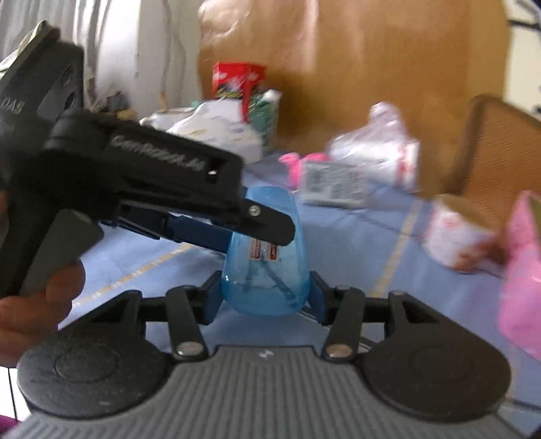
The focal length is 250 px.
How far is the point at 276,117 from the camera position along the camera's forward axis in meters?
0.483

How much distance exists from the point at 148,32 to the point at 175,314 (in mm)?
831

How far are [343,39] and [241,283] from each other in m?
0.522

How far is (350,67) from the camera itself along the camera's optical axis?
42.7 cm

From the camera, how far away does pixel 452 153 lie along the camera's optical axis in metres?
0.364

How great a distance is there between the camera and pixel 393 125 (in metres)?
0.371

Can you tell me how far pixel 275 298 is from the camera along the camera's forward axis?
11.1 cm

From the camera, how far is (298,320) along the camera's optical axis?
15.8cm

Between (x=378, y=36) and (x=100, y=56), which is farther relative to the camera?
(x=100, y=56)

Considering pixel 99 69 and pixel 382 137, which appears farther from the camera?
pixel 99 69

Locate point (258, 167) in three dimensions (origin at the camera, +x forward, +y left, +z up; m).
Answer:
(0.406, 0.009, 0.081)

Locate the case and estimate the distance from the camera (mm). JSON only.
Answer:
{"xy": [267, 270], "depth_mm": 118}

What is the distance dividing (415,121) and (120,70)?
880mm

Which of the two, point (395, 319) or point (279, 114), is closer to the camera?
point (395, 319)

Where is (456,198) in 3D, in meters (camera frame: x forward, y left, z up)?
(0.236, -0.231, 0.023)

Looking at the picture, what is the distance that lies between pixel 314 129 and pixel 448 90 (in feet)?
1.015

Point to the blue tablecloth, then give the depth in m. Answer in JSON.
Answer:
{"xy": [365, 243], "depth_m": 0.237}

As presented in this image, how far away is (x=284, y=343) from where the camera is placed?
0.141m

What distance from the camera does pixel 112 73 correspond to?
686 millimetres
